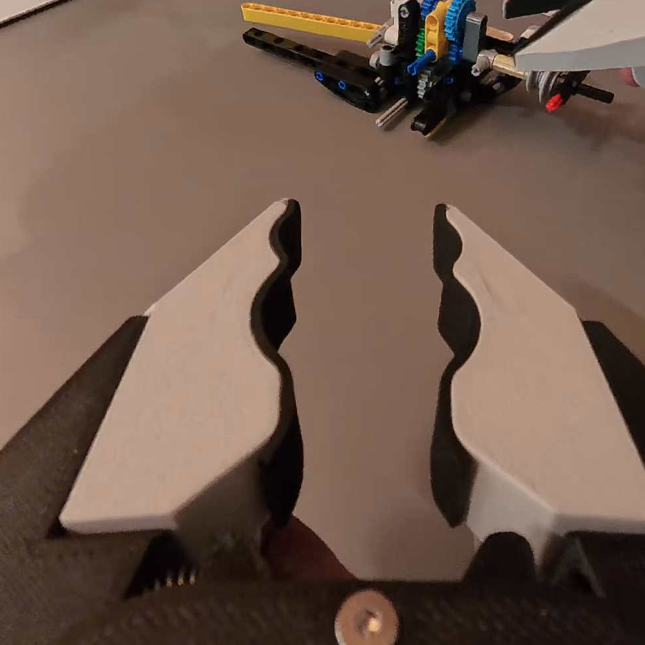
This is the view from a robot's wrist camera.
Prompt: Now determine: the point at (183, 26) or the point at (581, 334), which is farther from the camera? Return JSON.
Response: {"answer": "point at (183, 26)"}

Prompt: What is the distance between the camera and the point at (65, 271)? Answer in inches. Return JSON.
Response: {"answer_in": 9.8}

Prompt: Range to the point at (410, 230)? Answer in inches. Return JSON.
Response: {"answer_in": 9.1}

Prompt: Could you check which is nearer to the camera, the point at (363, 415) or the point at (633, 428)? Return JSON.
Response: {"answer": "point at (633, 428)"}

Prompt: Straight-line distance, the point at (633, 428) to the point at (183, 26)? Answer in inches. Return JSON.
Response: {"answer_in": 15.0}

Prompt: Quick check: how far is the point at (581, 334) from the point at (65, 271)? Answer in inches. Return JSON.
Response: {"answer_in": 8.9}

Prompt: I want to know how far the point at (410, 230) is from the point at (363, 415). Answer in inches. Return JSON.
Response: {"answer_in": 3.4}

